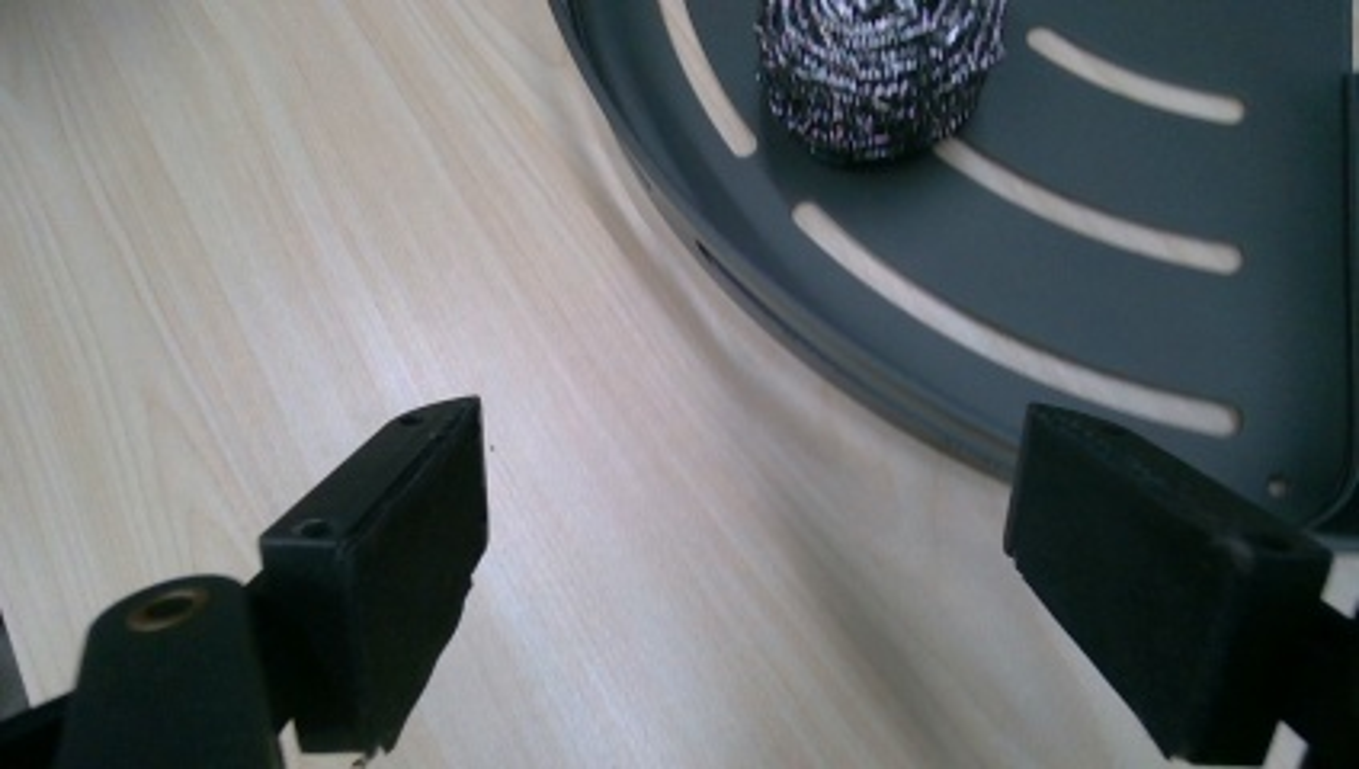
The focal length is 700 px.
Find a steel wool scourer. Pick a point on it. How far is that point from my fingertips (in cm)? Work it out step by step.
Where the fingertips would meet: at (733, 437), depth ≈ 11.2 cm
Steel wool scourer: at (879, 72), depth ≈ 15.5 cm
Forward = object depth − fingertip depth = 15.5 − 11.2 = 4.3 cm
Right of the fingertips ≈ 3.6 cm
Down from the fingertips ≈ -7.9 cm
Total distance = √(forward² + right² + down²) = √(4.3² + 3.6² + (-7.9)²) = 9.7 cm
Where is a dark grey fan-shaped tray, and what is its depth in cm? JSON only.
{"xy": [1126, 261], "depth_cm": 17.1}
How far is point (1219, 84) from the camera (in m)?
0.176
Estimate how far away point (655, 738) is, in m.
0.171
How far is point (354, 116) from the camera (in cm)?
22.6
